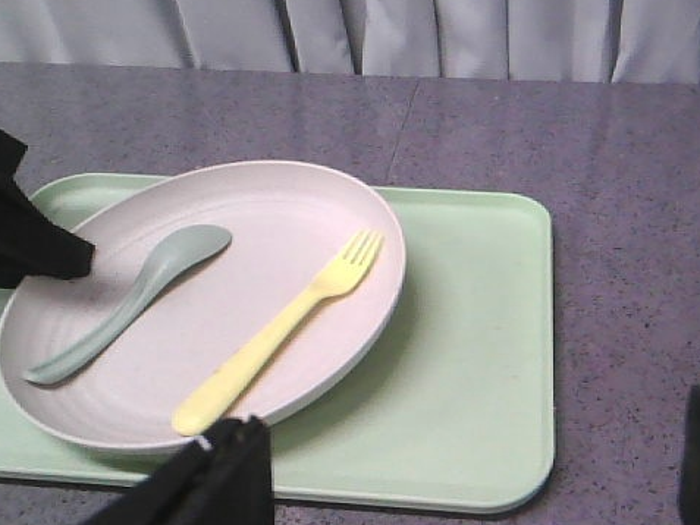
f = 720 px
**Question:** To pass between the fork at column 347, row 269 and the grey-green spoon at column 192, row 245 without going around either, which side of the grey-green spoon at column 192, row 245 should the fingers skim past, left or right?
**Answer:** right

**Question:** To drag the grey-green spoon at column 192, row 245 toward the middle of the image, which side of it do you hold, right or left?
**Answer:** right

